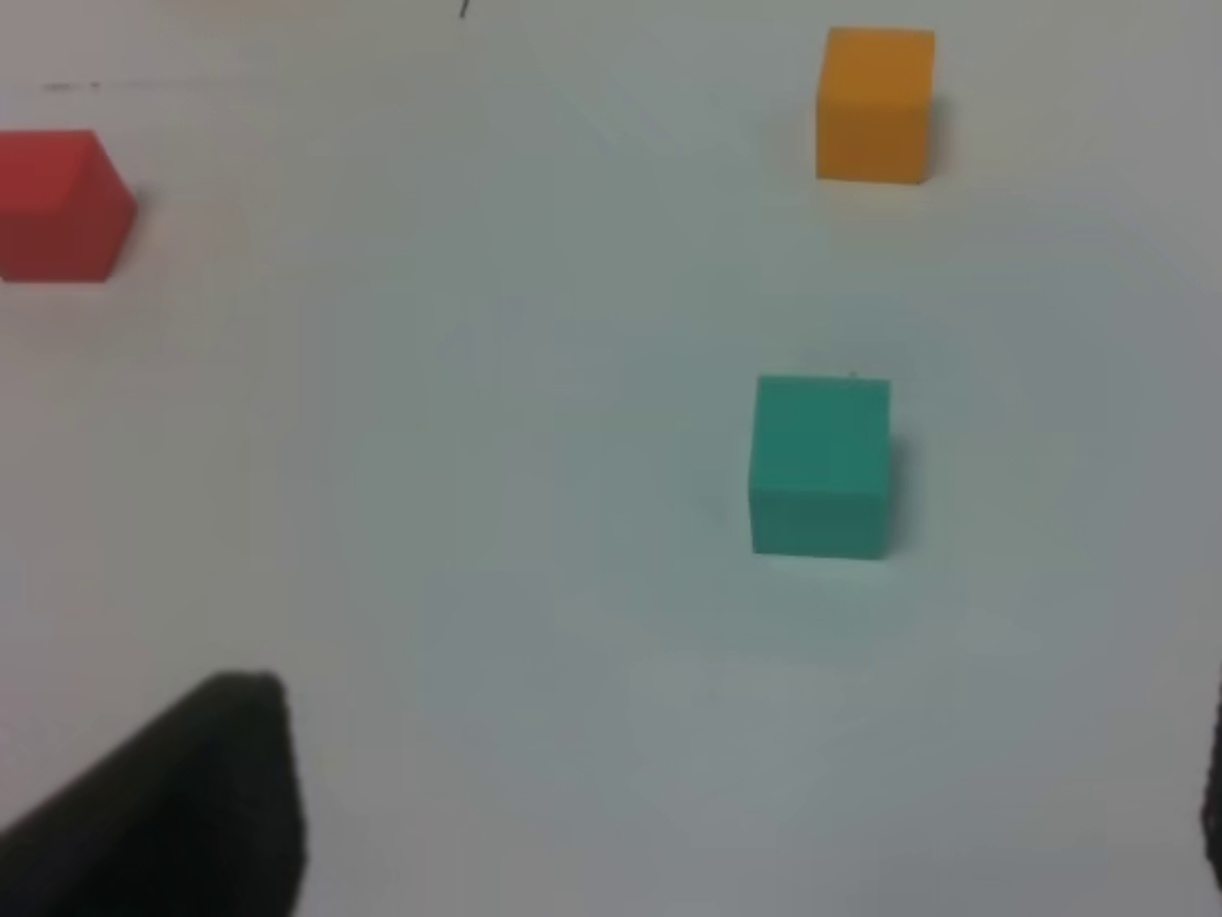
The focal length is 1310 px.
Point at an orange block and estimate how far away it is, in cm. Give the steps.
Position in the image: (877, 102)
Edge pixels: (869, 180), (879, 29)
Apparent size = √((879 − 869)² + (180 − 29)²) = 151 px
Physical size ≈ 5.6 cm
Depth = focal length × physical size ÷ apparent size = 1310 × 5.6 ÷ 151 = 48.6 cm
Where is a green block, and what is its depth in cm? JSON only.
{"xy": [820, 466], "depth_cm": 38.8}
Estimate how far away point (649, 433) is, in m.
0.45
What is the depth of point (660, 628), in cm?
40.2
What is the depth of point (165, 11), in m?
0.60
